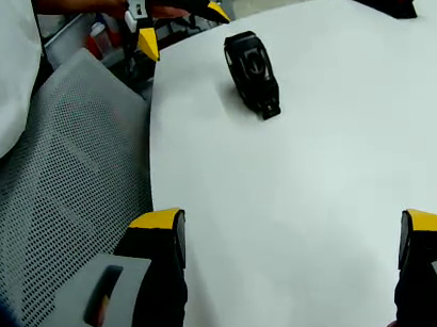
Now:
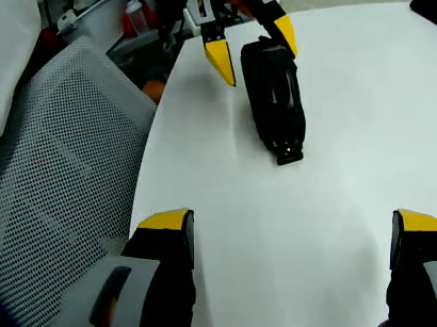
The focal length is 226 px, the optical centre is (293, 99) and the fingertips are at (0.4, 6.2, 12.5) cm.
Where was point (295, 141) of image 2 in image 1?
[273, 100]
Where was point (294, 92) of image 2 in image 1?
[268, 65]
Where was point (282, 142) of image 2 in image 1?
[264, 102]
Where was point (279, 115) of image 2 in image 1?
[259, 83]
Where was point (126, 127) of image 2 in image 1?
[127, 125]
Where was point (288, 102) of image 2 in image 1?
[265, 73]
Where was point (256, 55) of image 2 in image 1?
[235, 44]
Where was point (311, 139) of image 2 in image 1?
[284, 100]
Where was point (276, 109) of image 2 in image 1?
[258, 78]
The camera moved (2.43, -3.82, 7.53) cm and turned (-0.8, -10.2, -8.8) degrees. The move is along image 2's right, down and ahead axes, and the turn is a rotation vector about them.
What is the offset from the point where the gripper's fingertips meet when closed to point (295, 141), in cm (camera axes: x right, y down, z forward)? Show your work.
In image 1: (273, 100)
Lens distortion: small
Corrected for the turn = (273, 100) rotated by (0.8, 10.2, 8.8) degrees = (314, 97)
Parallax in y = 97 - 141 = -44 px
Pixels from centre = 97 - 99 = -2 px
Depth = (focal length * move down - pixels from centre * move ahead) / parallax = (226 * (-3.82) - (-2) * 7.53) / (-44) = (-863.32 - (-15.06)) / (-44) = -848.26 / (-44) = 19.3 cm
Right of the camera = (x - centre x) * depth / focal length = (295 - 293) * 19.3 / 226 = 0.2 cm
Down from the camera = (y - centre y) * depth / focal length = (141 - 99) * 19.3 / 226 = 3.6 cm
Offset = (right, down, depth) - fingertips = (0.2, 3.6, 19.3) - (0.4, 6.2, 12.5) = (-0.2, -2.6, 6.8) cm
If I closed now, would that point be between the fingertips? no
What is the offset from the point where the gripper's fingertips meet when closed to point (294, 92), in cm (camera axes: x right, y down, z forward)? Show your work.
In image 1: (268, 65)
Lens distortion: small
Corrected for the turn = (268, 65) rotated by (0.8, 10.2, 8.8) degrees = (314, 61)
Parallax in y = 61 - 92 = -31 px
Pixels from centre = 61 - 99 = -38 px
Depth = (focal length * move down - pixels from centre * move ahead) / parallax = (226 * (-3.82) - (-38) * 7.53) / (-31) = (-863.32 - (-286.14)) / (-31) = -577.18 / (-31) = 18.6 cm
Right of the camera = (x - centre x) * depth / focal length = (294 - 293) * 18.6 / 226 = 0.1 cm
Down from the camera = (y - centre y) * depth / focal length = (92 - 99) * 18.6 / 226 = -0.6 cm
Offset = (right, down, depth) - fingertips = (0.1, -0.6, 18.6) - (0.4, 6.2, 12.5) = (-0.3, -6.8, 6.1) cm
If I closed now, would that point be between the fingertips? no
